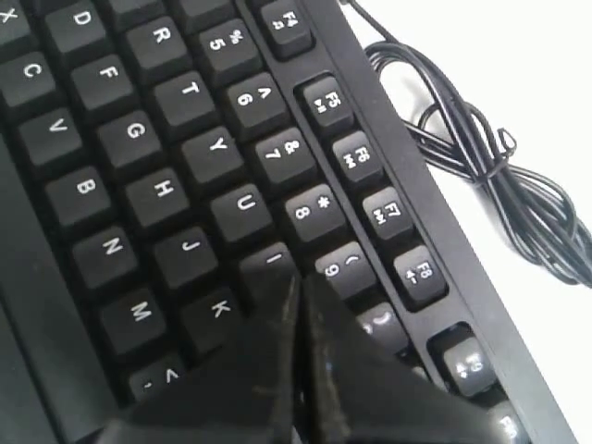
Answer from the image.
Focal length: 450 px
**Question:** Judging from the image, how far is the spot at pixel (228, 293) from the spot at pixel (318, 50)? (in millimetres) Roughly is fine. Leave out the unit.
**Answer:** 80

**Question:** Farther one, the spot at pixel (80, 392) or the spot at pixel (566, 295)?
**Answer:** spot at pixel (566, 295)

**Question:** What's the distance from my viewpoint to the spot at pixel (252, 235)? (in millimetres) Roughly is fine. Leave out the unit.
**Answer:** 131

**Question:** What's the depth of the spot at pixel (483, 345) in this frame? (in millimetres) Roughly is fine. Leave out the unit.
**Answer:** 132

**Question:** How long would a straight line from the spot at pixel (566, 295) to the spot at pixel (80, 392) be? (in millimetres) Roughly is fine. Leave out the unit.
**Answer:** 158

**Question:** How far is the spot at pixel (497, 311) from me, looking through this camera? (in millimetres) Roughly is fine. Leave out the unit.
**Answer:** 135

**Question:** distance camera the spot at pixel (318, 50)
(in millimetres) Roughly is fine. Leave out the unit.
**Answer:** 145

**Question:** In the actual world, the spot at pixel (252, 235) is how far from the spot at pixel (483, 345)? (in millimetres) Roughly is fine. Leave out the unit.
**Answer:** 74

